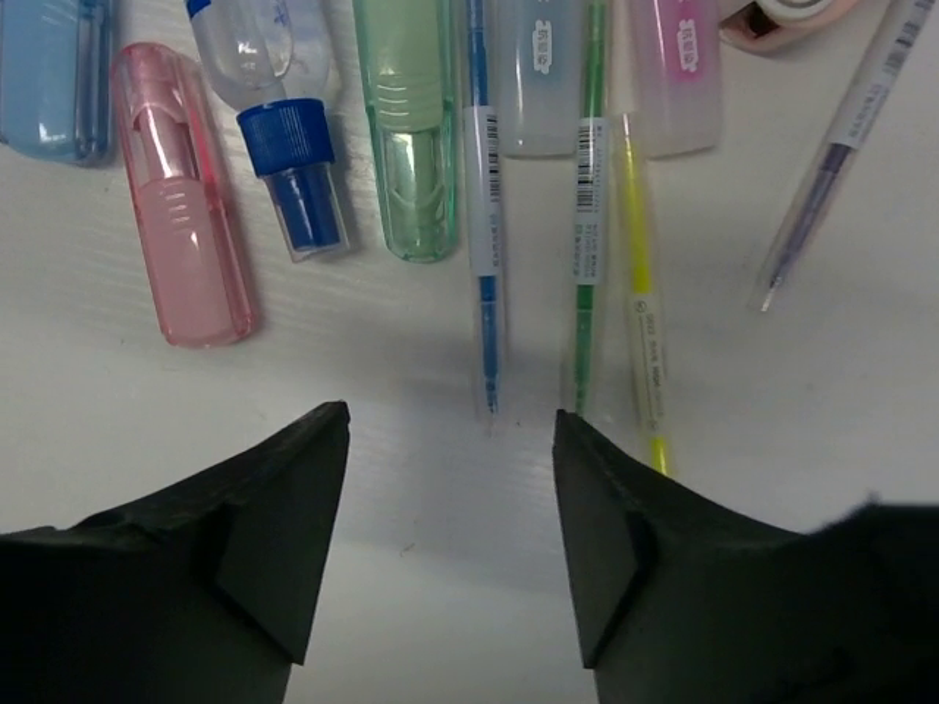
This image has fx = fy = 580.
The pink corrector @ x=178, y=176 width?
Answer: 2.6 centimetres
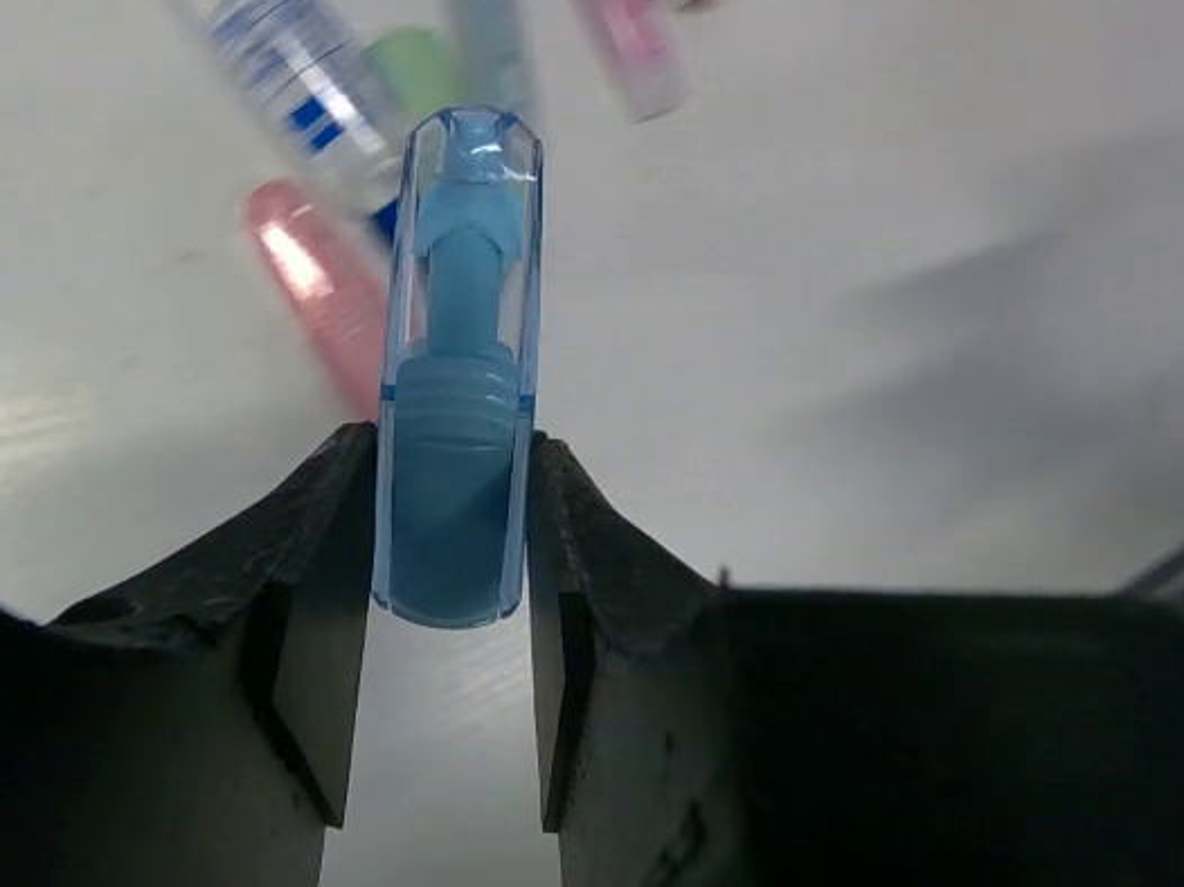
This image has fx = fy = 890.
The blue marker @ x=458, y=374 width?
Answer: 2.5 centimetres
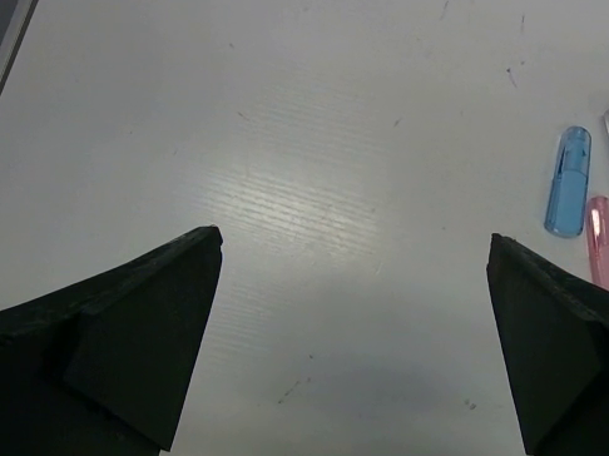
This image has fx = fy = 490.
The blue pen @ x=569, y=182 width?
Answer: 2.5 centimetres
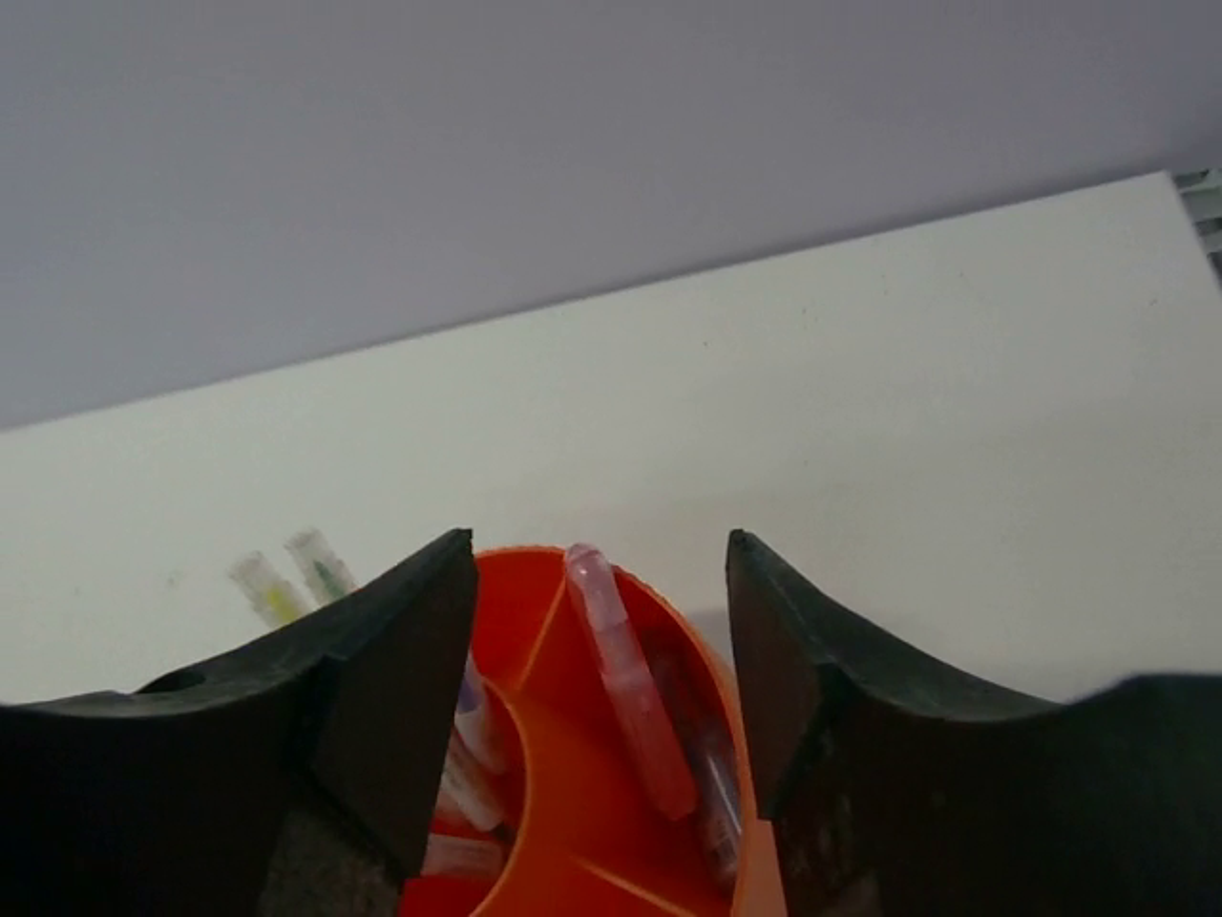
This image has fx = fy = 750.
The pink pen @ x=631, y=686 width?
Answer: 1.2 centimetres
